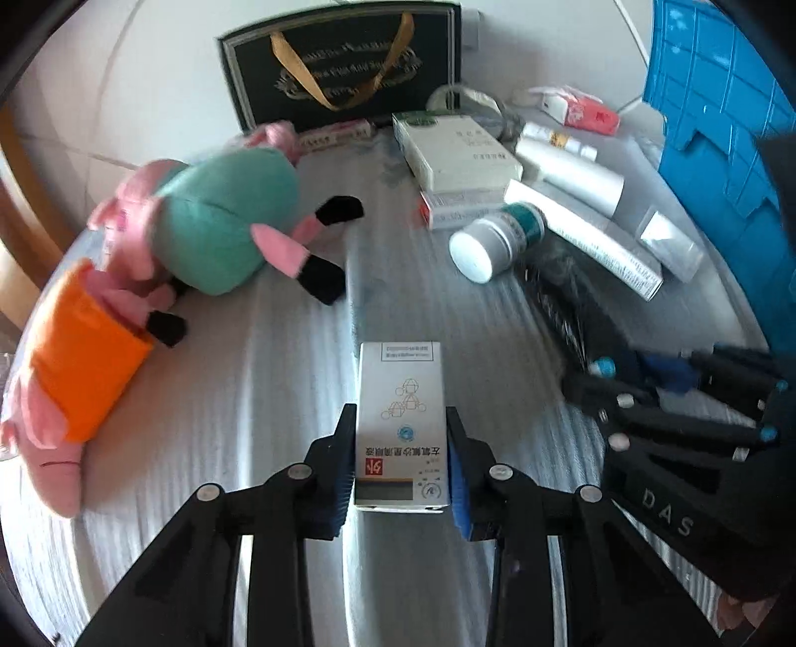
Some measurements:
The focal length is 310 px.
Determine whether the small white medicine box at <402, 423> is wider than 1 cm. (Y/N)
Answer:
Y
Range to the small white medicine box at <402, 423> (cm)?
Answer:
9.9 cm
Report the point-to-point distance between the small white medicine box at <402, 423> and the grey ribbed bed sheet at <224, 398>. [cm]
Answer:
10.6 cm
